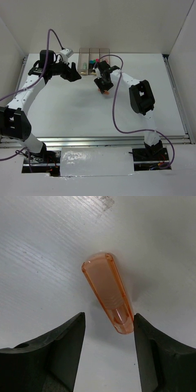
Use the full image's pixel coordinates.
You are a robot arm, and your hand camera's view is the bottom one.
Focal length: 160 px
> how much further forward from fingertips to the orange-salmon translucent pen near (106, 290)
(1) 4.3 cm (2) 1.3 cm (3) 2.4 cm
(2) 1.3 cm
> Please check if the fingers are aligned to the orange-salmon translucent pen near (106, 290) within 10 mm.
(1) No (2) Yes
(1) No
